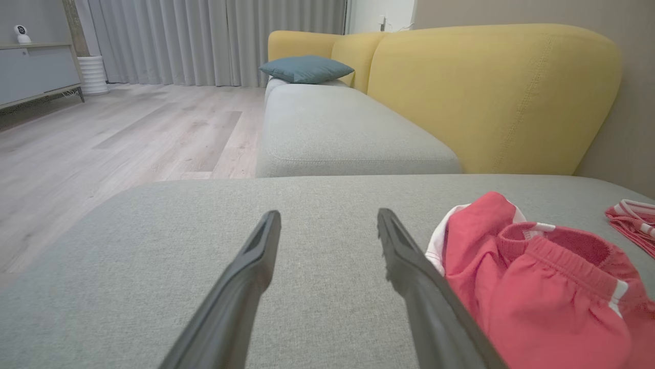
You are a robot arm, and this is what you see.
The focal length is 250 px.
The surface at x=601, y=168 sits 65.3cm from the camera.
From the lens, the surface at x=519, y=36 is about 59.4cm away.
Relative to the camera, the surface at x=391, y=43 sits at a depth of 126.1cm.
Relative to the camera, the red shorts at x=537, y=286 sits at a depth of 16.9cm.
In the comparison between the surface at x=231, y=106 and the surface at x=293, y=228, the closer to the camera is the surface at x=293, y=228.
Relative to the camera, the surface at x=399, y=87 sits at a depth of 114.6cm.
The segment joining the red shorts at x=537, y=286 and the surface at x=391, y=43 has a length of 139.2cm.
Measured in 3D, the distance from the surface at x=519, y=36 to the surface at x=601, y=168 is 43.1cm.
